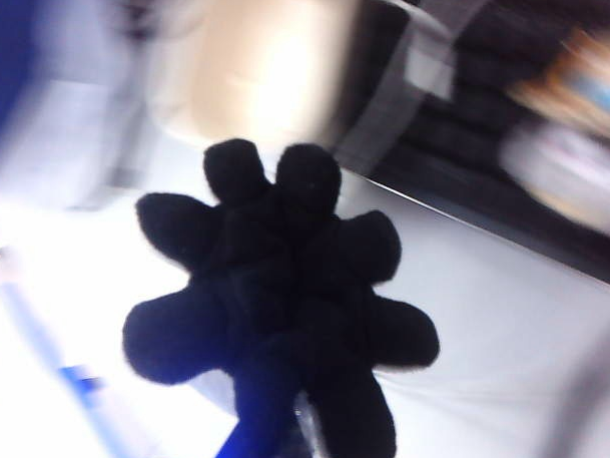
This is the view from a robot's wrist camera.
3D distance between pixel (338, 55) and pixel (292, 307): 214 millimetres.
greater camera distance (pixel (9, 32), pixel (338, 55)): Pixel (9, 32).
camera proximity pixel (183, 111) vs pixel (43, 378): Pixel (183, 111).
